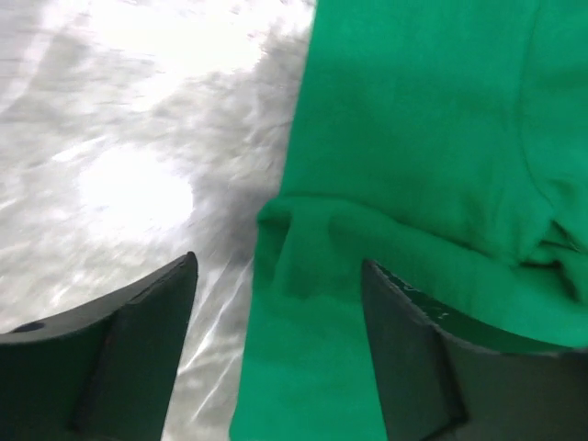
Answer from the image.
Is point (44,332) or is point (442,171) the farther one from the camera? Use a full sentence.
Of point (44,332) and point (442,171), the more remote from the camera is point (442,171).
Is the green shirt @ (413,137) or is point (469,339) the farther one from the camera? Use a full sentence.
Of the green shirt @ (413,137) and point (469,339), the more remote from the camera is the green shirt @ (413,137).
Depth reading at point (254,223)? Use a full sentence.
From where the picture was taken, point (254,223) is about 17.8 cm away.
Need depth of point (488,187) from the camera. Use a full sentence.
The depth at point (488,187) is 17.3 cm.
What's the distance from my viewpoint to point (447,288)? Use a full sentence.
Point (447,288) appears at a camera distance of 17.5 cm.
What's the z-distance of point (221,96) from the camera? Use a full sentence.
The camera's distance to point (221,96) comes out to 15.7 cm.
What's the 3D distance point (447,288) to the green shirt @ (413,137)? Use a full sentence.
The distance separating point (447,288) and the green shirt @ (413,137) is roughly 7.5 cm.
